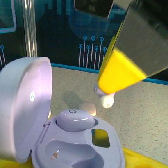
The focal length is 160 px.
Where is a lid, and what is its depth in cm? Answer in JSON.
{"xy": [19, 106], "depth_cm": 6.9}
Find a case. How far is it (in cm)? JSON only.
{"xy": [113, 161], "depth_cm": 6.1}
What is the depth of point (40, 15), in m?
0.725
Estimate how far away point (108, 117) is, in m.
0.385
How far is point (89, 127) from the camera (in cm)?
8.4
